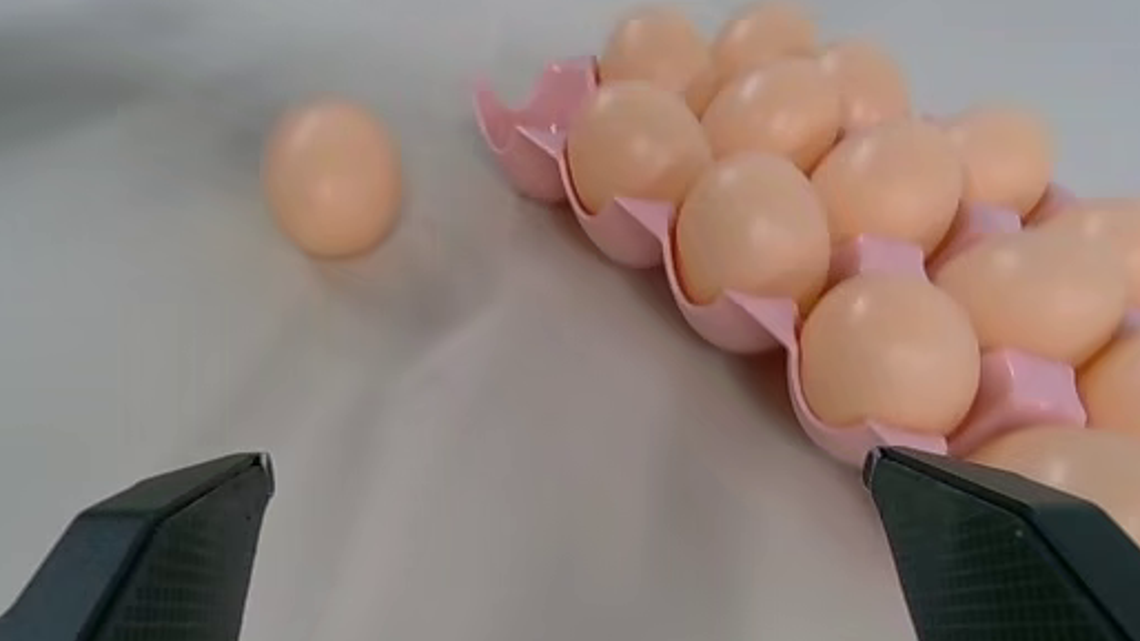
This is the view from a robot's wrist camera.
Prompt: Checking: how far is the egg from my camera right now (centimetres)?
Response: 23.1 centimetres.

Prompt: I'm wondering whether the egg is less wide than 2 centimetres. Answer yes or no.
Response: No.

